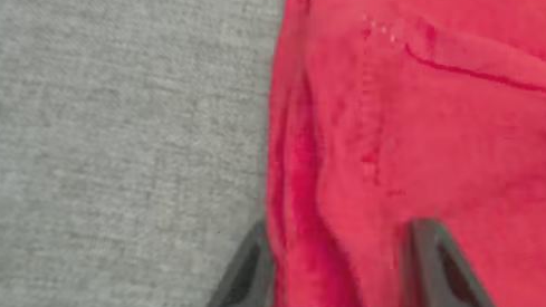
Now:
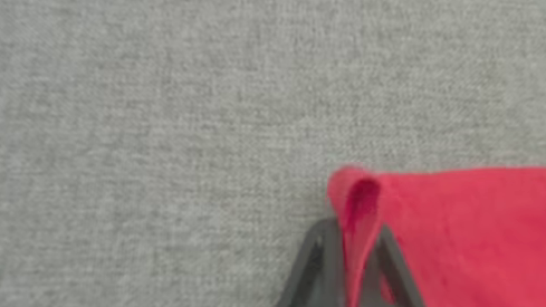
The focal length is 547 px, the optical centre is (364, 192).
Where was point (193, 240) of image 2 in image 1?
out of view
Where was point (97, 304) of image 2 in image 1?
out of view
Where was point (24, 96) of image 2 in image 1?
out of view
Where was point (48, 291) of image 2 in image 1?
out of view
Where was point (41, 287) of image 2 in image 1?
out of view
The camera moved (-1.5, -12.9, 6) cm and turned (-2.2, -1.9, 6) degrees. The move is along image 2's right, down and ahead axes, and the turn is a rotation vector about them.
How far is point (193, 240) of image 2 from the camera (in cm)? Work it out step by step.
In image 1: out of view, so can't triangulate
Estimated depth ≈ 10.0 cm
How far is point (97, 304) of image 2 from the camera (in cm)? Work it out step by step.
In image 1: out of view, so can't triangulate
Estimated depth ≈ 9.1 cm
